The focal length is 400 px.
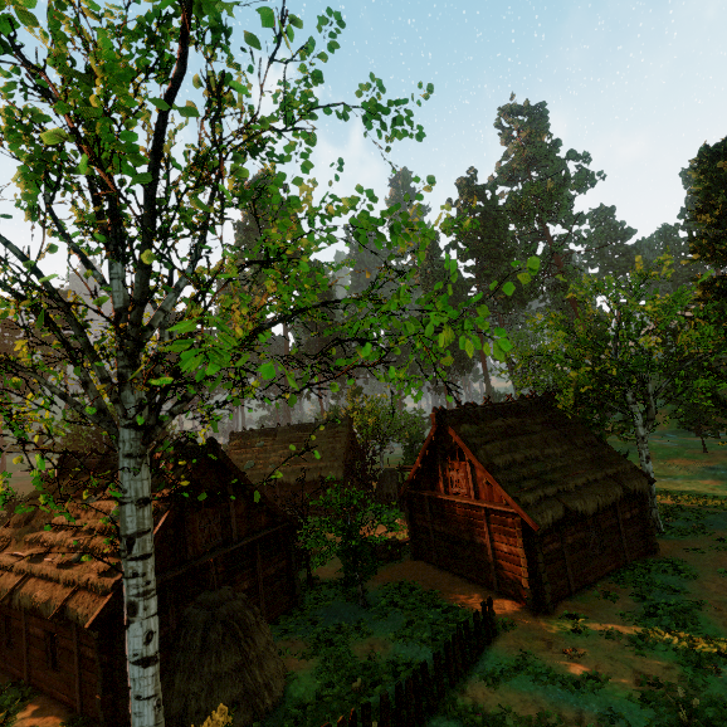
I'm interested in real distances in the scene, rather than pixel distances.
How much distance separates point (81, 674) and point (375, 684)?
9364 millimetres

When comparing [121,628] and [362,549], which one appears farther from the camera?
[362,549]

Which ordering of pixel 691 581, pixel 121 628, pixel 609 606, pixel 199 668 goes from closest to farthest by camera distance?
pixel 199 668 < pixel 121 628 < pixel 609 606 < pixel 691 581

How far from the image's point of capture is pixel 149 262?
4.15 metres

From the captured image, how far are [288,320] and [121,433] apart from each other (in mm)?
4496

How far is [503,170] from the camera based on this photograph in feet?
225

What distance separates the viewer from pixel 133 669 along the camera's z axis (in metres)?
7.06

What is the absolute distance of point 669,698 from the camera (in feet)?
31.9

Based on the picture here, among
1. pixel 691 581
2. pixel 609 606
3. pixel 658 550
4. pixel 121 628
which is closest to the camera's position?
pixel 121 628

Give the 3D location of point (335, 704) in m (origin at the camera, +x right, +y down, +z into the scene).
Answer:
(-0.83, 9.90, 11.49)

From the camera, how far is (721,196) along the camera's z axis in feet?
87.7

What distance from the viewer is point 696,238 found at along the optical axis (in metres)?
28.1

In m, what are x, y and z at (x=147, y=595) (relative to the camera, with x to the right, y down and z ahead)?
(-4.03, 4.33, 7.36)

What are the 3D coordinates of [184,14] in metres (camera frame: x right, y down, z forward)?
(-1.77, -3.43, 3.98)

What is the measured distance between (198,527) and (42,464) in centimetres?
1207

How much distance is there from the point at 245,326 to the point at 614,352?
22.4 metres

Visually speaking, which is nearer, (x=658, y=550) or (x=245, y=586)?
(x=245, y=586)

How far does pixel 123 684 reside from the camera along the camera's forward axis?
1146 cm

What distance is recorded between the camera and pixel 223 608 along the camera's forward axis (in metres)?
11.4

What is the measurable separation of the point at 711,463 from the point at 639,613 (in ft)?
103

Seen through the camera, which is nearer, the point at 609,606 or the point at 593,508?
the point at 609,606

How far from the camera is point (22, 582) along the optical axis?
1449cm

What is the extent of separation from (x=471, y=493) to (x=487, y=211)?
190ft
